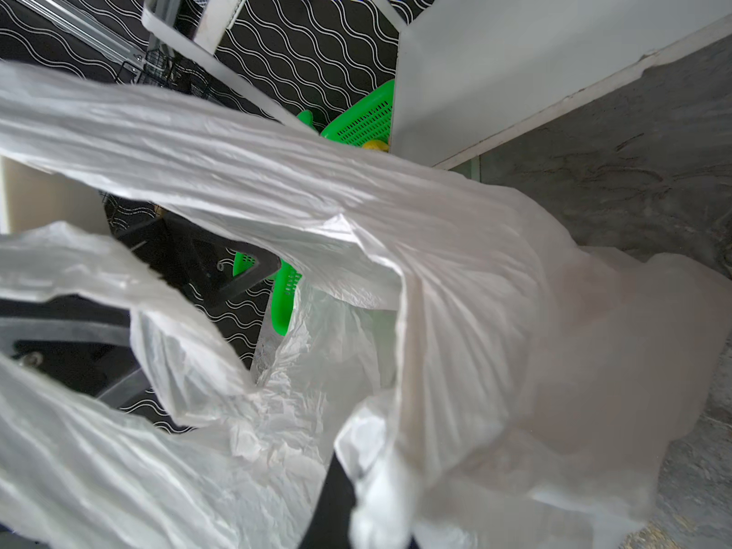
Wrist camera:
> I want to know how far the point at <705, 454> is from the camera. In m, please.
0.217 m.
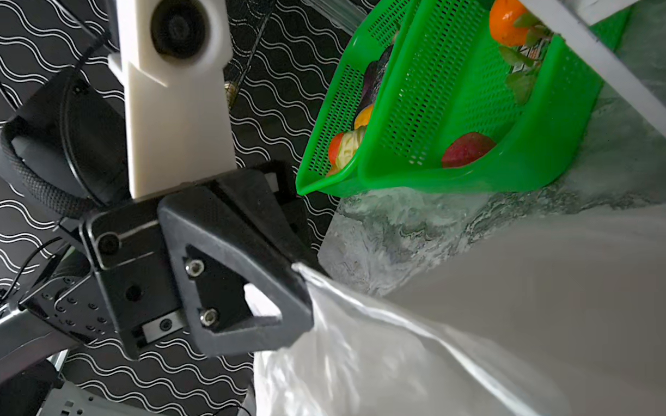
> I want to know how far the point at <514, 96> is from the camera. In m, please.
0.453 m.
